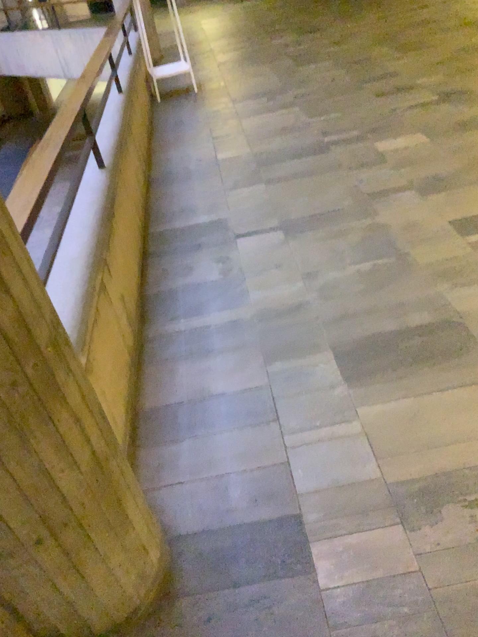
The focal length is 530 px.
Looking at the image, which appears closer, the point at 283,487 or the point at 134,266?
the point at 283,487

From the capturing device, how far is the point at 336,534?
169 cm

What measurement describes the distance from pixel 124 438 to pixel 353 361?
1.02m

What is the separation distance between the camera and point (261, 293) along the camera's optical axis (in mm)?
2852

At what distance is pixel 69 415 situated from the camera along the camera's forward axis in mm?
1187

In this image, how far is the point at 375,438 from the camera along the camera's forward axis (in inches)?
76.7

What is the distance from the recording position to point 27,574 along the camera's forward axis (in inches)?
49.7

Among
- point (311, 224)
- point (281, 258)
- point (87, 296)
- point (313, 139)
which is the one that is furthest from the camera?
point (313, 139)

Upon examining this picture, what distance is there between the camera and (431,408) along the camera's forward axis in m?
2.03

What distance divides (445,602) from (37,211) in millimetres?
1775

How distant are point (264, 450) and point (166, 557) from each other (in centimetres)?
52

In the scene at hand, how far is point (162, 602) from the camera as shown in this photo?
158cm

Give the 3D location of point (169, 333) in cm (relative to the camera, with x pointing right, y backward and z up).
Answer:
(-35, -270, -11)

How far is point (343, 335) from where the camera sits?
2455mm

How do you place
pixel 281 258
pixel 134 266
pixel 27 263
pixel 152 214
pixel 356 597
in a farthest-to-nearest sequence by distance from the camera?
1. pixel 152 214
2. pixel 281 258
3. pixel 134 266
4. pixel 356 597
5. pixel 27 263

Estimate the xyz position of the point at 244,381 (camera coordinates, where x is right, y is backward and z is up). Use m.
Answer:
(0.03, -2.33, -0.30)

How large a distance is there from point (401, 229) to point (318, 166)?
1212mm

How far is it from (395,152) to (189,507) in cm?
328

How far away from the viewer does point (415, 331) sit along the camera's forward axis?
2.38 meters

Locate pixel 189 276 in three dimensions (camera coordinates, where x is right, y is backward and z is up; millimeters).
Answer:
(-286, -3105, 209)

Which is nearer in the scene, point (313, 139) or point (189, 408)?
point (189, 408)

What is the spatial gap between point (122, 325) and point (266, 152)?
288 cm
